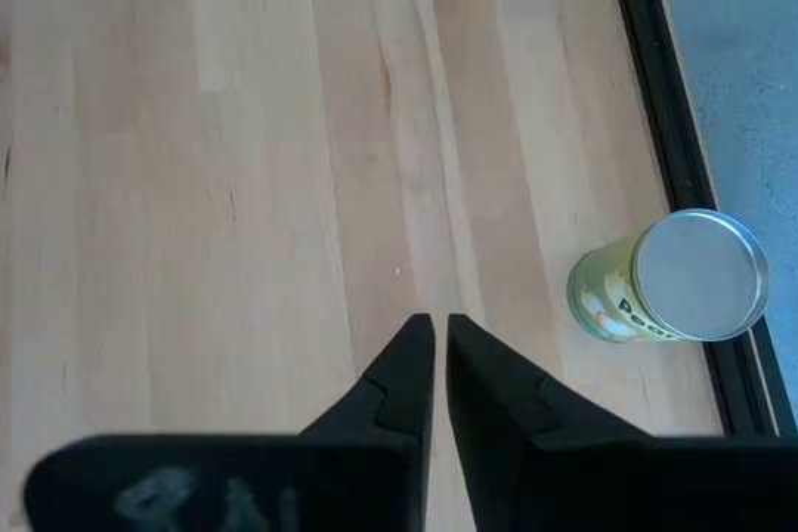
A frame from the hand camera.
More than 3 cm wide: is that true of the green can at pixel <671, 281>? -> yes
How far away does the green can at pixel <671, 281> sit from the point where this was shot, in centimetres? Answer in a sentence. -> In this image, the depth of the green can at pixel <671, 281> is roughly 24.3 cm.
